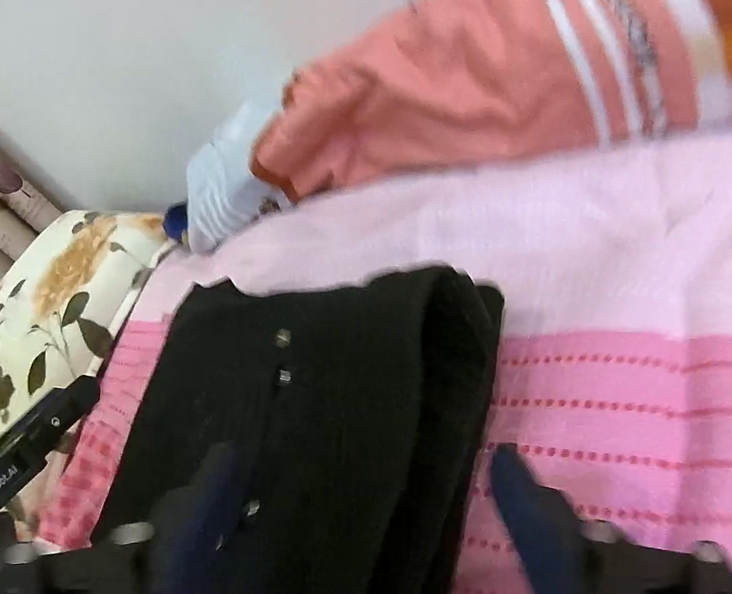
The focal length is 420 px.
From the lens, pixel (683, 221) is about 17.3 cm away.
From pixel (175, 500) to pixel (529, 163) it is 28.0 cm.
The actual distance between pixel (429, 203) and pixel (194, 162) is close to 33.5 cm.
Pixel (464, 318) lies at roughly 16.1 cm from the camera.
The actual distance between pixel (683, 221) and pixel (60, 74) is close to 81.9 cm.
